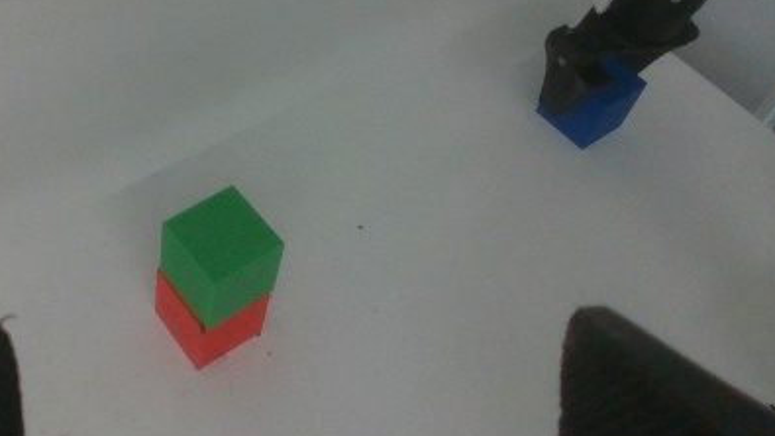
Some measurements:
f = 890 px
The green cube near (218, 242) and the matte blue cube near (603, 110) differ in depth, and the closer of them is the green cube.
In reality, the green cube near (218, 242) is 2.6 inches wide.
